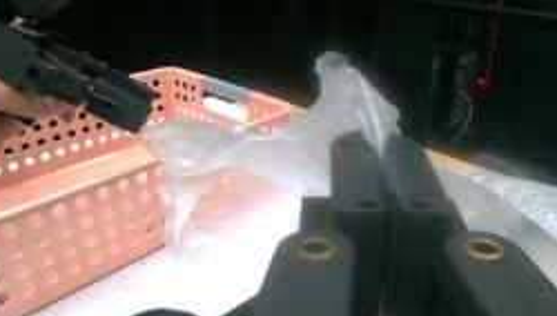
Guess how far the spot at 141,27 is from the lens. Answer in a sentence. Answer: The depth is 133.1 centimetres.
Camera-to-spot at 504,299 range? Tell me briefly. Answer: 5.8 centimetres, roughly.
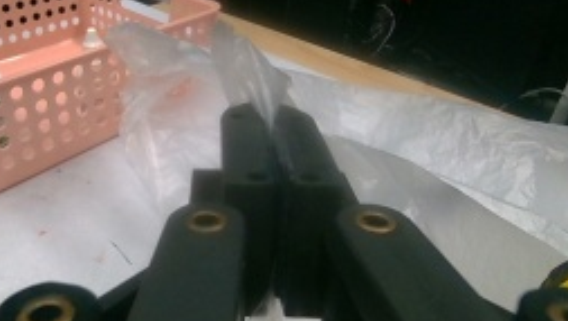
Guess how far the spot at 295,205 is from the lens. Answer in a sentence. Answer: The depth is 8.1 centimetres.
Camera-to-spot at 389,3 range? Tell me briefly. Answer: 192.3 centimetres, roughly.
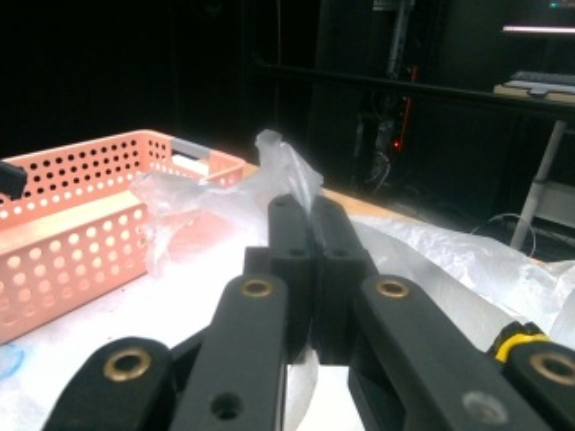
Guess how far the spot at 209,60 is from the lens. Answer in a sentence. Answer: The depth is 147.2 centimetres.
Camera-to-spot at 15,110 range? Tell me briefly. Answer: 101.3 centimetres, roughly.
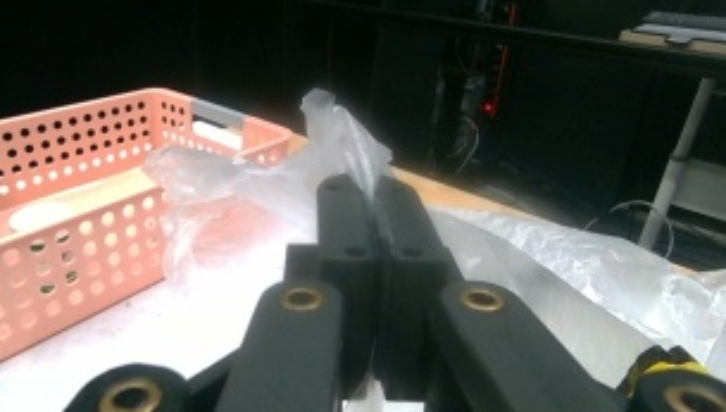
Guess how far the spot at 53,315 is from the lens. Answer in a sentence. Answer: The depth is 31.0 centimetres.
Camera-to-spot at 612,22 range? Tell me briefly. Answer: 180.4 centimetres, roughly.
